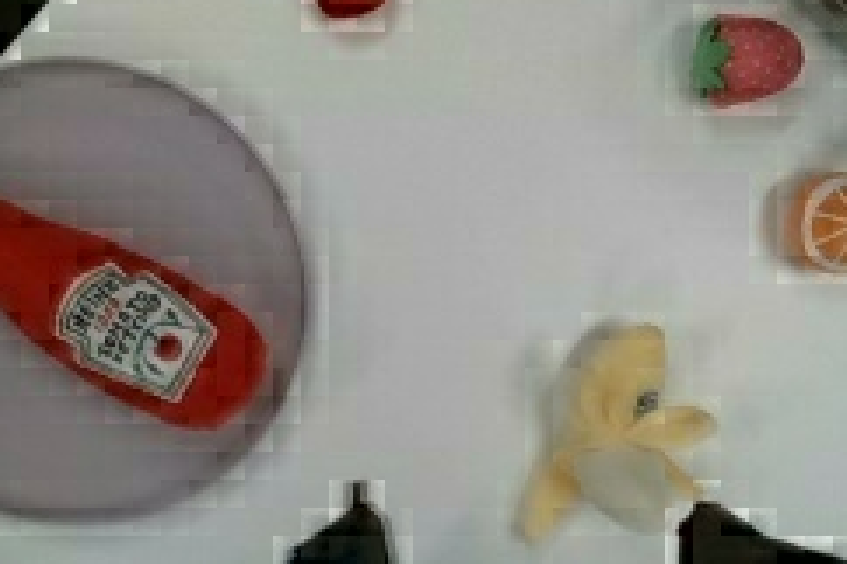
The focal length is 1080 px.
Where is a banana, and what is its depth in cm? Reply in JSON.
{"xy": [617, 436], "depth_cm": 60.3}
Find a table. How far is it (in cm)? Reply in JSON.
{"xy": [449, 208], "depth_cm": 60.1}
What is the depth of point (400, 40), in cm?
60.0
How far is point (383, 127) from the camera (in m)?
0.599
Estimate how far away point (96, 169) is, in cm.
58.3
